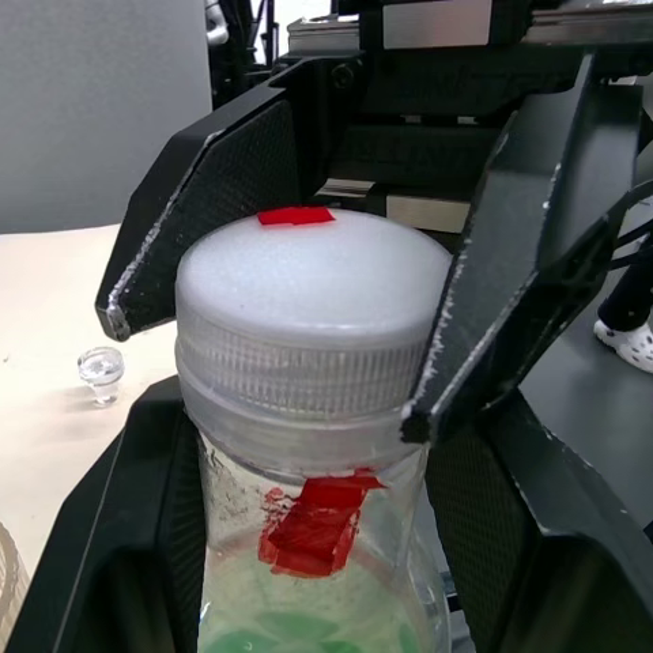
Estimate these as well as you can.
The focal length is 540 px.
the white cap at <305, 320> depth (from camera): 6 centimeters
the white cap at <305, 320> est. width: 3 centimeters
